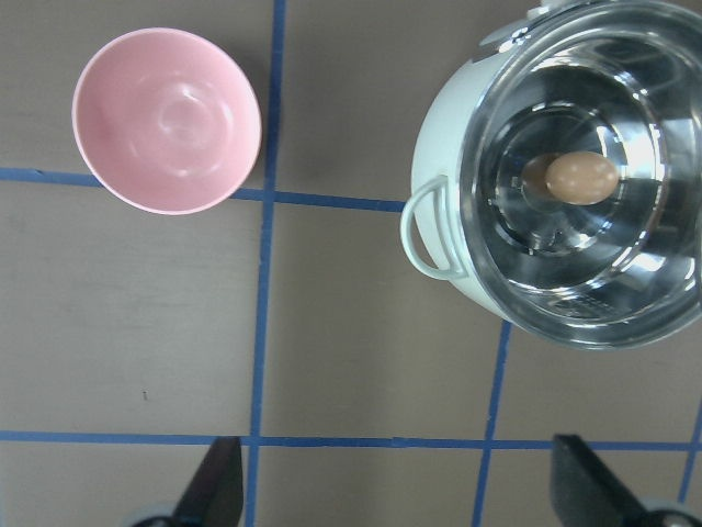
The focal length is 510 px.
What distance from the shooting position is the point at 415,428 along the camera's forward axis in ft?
1.678

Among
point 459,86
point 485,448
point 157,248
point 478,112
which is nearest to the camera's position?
point 478,112

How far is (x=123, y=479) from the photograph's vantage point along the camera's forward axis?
48.5 centimetres

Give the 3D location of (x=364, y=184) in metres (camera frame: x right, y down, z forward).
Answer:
(0.008, -0.070, 0.456)

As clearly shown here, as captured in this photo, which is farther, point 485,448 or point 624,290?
point 485,448

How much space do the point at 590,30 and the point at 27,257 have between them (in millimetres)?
474

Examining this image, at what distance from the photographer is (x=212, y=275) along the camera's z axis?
45.6 cm

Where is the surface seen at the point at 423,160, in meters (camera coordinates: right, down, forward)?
(0.053, -0.079, 0.396)

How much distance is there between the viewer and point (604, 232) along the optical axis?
0.438 meters

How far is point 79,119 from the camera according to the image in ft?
1.247

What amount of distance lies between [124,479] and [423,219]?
14.81 inches

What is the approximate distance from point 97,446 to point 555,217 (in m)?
0.466

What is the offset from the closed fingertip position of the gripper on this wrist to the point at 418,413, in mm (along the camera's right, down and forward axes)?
(51, 93, 348)

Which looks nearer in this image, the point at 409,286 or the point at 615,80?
the point at 615,80

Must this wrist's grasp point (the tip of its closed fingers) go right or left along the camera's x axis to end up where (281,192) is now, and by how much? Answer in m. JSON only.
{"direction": "left", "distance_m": 0.078}

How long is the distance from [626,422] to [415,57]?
0.433 metres

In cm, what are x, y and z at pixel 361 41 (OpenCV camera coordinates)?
(0.5, -18.8, 43.1)

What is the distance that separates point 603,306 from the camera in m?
0.402

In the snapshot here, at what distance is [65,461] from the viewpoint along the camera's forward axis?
47.4 cm

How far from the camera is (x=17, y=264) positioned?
0.433 metres

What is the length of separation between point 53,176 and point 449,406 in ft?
1.373

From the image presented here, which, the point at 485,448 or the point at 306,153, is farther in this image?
the point at 485,448

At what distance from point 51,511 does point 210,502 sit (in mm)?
485

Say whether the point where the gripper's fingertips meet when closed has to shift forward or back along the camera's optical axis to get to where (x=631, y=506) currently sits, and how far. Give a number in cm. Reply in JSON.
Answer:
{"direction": "back", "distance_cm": 5.0}

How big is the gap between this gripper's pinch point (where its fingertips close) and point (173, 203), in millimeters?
295

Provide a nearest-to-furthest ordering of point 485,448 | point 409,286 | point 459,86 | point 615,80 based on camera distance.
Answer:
point 459,86
point 615,80
point 409,286
point 485,448

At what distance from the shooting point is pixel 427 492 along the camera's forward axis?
52.8 centimetres
